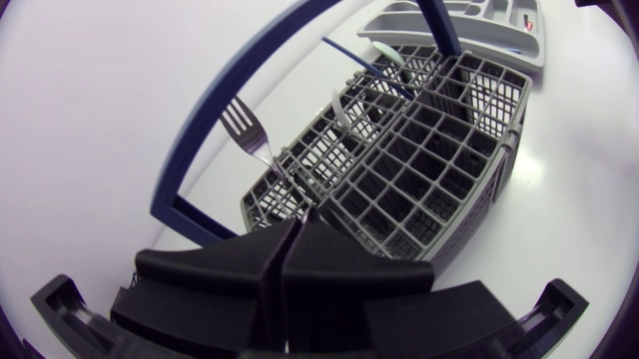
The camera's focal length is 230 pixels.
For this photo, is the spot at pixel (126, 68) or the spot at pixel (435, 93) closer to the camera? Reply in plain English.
The spot at pixel (435, 93) sits closer.

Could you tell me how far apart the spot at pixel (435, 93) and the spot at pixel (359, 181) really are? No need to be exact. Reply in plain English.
It's about 8 cm.

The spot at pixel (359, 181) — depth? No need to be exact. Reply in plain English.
14 cm.

